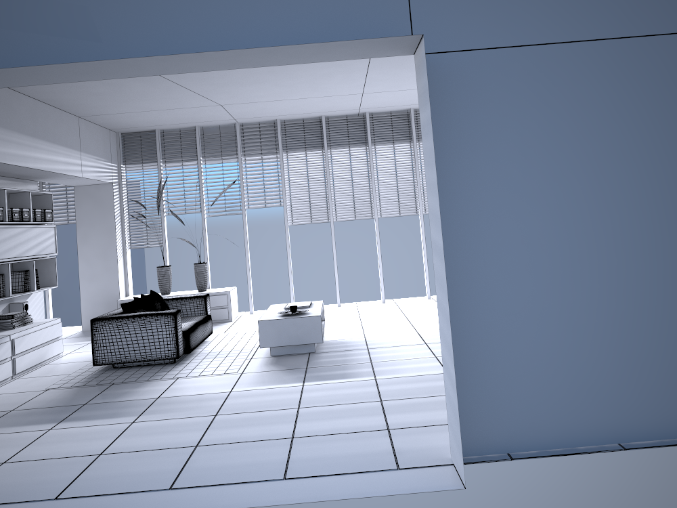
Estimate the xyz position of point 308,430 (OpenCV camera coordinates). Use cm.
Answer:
(-19, 113, 400)

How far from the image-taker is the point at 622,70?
326 centimetres

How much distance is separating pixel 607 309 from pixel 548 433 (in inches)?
29.4

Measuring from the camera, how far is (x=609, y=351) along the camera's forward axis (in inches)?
131

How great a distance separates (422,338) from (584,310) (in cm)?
335

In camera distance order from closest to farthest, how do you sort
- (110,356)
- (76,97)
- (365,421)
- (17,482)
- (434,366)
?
(17,482), (365,421), (434,366), (110,356), (76,97)

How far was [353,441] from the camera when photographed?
3.74 m

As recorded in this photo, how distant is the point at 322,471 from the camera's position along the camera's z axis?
11.0 feet

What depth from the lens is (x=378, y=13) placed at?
10.6 feet

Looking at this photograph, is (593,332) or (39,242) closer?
(593,332)

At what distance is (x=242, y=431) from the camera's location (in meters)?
4.10

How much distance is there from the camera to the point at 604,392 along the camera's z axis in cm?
335

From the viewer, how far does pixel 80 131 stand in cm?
804

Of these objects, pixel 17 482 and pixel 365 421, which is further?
pixel 365 421

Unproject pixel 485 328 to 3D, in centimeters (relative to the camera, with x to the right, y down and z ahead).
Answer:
(80, 40, 333)

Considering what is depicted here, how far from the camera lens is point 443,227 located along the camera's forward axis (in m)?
3.30

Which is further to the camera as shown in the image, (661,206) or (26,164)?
(26,164)

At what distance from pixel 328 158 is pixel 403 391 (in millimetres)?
5438

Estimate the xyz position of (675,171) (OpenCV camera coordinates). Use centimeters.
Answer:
(187, -46, 329)

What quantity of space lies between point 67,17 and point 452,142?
7.46ft

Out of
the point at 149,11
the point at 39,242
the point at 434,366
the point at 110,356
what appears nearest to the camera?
the point at 149,11

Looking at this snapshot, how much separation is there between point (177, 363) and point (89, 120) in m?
4.06

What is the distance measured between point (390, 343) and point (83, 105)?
15.6 ft
